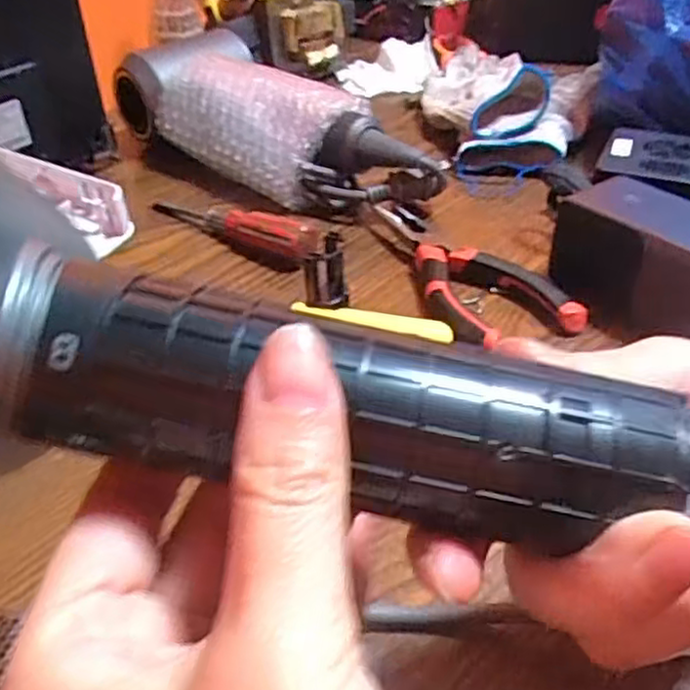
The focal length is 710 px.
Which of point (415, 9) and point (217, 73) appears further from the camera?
point (415, 9)

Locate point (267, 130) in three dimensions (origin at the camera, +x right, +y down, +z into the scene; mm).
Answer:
(-52, -145, 479)

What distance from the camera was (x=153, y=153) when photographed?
55.2cm

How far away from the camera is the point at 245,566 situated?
0.100 metres

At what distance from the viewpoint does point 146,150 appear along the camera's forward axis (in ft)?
1.824

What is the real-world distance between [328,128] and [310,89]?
3.9cm

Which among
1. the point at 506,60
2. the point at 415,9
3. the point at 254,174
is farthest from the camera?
the point at 415,9

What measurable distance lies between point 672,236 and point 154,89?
37.7cm

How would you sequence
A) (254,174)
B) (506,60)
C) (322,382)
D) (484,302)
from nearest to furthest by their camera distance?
1. (322,382)
2. (484,302)
3. (254,174)
4. (506,60)

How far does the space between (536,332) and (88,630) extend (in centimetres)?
30.5

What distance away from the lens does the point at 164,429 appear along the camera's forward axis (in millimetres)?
138

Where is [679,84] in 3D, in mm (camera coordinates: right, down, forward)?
(221, -172, 466)

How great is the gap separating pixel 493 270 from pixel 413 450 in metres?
0.298

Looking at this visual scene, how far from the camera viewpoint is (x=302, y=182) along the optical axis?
47.0cm

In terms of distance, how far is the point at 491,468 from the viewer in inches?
4.79

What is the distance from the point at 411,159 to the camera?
17.89 inches

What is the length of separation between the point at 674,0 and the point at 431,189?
0.664 feet

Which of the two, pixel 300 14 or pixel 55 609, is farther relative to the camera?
pixel 300 14

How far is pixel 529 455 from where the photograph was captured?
12.1cm

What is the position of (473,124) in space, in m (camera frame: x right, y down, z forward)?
(0.097, -0.166, 0.532)

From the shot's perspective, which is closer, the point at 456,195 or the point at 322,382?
the point at 322,382

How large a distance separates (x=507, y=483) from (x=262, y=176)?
1.292 ft

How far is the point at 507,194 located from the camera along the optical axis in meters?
0.510
